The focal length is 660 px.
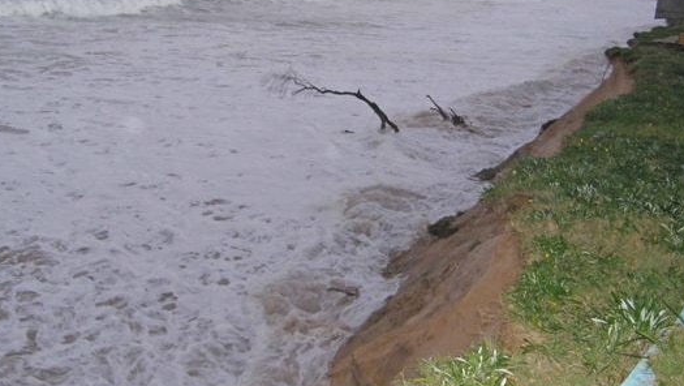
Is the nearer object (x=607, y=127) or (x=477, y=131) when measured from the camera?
(x=607, y=127)

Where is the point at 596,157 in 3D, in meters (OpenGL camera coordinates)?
(2.99, 0.42, -7.78)

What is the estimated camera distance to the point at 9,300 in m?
6.72

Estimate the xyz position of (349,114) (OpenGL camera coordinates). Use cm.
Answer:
(17, 174, -1467)

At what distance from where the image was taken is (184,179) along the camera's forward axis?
10.3 metres

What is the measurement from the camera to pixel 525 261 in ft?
16.0

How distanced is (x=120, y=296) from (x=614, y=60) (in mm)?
15941

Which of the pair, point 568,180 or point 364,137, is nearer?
point 568,180

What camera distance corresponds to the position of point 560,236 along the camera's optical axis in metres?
5.08

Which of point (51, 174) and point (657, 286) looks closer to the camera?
point (657, 286)

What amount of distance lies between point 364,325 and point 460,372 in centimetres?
318

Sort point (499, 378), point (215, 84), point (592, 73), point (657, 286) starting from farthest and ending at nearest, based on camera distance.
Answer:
point (592, 73), point (215, 84), point (657, 286), point (499, 378)

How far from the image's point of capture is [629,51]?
1765 cm

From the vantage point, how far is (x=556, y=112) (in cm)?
1553

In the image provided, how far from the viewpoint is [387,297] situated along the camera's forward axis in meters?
7.01

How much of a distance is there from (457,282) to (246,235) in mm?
3798

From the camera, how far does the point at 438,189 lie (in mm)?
10391

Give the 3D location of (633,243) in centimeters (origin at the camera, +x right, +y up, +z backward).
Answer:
(222, -38, -503)

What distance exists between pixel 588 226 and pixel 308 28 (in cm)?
2576

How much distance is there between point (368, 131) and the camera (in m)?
13.3

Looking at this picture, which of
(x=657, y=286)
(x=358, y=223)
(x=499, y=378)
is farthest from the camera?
(x=358, y=223)

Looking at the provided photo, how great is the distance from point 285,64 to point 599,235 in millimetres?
15647

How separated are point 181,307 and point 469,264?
305 cm
